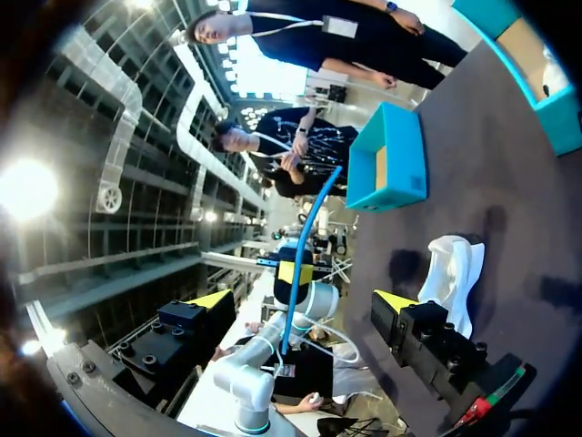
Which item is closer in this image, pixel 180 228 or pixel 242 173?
pixel 180 228

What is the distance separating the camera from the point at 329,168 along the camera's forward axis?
1.070 m

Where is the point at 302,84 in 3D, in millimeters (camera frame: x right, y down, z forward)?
(-14, -1285, 1427)

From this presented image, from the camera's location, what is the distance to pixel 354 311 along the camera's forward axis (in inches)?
35.03

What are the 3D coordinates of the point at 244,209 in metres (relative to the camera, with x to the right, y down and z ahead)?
(-2.304, -0.542, 7.147)

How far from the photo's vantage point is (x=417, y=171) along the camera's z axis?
0.465 metres

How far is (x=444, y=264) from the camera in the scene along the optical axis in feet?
1.008

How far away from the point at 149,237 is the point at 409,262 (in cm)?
563.3

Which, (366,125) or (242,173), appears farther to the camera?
(242,173)

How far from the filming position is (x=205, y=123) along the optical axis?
16.001 ft

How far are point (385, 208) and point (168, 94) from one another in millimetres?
4929

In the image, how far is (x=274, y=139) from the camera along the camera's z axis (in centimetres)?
103.0

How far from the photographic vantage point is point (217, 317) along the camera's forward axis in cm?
8.1

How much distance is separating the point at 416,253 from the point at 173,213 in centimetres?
606.6

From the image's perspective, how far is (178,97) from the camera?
316.7 centimetres

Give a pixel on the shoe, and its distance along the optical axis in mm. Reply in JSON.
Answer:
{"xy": [452, 274], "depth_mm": 300}

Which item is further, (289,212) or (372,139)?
(289,212)

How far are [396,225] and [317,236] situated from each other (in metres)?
3.210
